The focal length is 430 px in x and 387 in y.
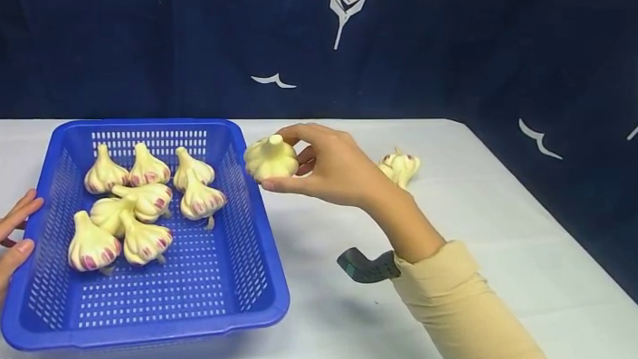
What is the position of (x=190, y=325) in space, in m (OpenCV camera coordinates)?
(-0.118, 0.149, 0.400)

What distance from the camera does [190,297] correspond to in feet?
1.72

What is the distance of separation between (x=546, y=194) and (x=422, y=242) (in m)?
0.46

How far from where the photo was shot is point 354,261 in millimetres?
467

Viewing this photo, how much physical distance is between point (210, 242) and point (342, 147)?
0.26m

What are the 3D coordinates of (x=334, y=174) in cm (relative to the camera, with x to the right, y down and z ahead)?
(1.4, -0.6, 43.8)

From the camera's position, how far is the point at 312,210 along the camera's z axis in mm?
684

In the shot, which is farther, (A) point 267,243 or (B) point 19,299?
(A) point 267,243

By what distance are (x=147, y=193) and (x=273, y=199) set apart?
0.680ft

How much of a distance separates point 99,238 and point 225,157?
0.711ft

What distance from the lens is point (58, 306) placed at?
1.453 feet

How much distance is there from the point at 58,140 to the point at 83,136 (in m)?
0.05

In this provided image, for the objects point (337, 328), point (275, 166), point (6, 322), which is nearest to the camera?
point (6, 322)

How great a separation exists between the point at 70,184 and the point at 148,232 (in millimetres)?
145

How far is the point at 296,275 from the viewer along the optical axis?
594mm

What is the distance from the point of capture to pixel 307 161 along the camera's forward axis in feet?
1.67

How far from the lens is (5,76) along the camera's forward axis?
1.945 ft

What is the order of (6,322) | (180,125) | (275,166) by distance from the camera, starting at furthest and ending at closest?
(180,125), (275,166), (6,322)

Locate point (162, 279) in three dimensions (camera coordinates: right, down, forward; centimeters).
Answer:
(-19.3, 13.9, 52.7)

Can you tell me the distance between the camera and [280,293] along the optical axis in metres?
0.45

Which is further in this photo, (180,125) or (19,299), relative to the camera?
(180,125)

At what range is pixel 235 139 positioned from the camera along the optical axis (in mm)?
621

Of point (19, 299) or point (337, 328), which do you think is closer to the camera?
point (19, 299)
